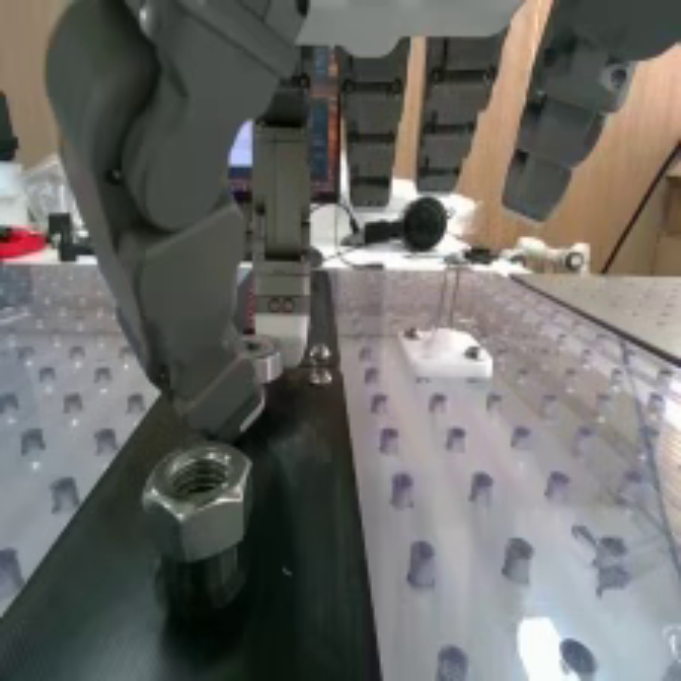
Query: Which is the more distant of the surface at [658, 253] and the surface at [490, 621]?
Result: surface at [658, 253]
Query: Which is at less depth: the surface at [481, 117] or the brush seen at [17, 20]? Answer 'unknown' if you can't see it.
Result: unknown
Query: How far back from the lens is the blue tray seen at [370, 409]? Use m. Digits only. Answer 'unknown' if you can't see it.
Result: unknown
